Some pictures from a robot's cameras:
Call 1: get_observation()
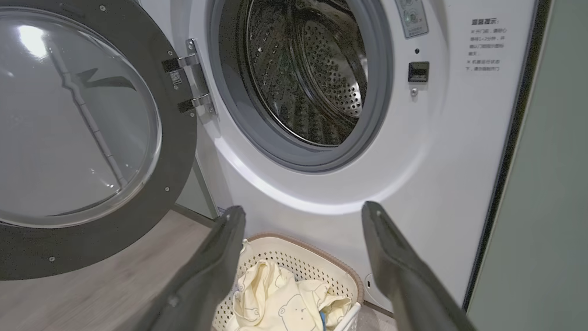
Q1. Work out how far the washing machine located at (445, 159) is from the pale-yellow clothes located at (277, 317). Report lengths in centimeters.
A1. 38.5

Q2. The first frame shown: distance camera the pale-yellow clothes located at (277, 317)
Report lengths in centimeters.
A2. 49.6

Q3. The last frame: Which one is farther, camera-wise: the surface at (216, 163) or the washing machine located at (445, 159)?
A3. surface at (216, 163)

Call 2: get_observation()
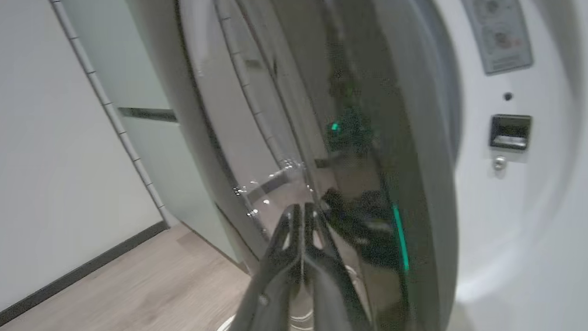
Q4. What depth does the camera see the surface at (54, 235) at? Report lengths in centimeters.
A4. 106.5

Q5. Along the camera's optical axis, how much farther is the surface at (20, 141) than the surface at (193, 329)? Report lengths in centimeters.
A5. 28.5

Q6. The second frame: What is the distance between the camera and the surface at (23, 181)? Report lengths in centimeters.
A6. 98.4

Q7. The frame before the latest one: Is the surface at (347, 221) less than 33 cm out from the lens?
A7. No

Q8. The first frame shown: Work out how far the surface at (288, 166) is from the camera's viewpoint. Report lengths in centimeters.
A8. 53.9

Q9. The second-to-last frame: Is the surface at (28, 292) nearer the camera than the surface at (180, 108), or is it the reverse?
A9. surface at (180, 108)

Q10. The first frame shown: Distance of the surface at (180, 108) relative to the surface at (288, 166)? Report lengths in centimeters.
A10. 22.5

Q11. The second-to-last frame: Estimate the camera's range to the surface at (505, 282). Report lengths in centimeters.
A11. 35.7

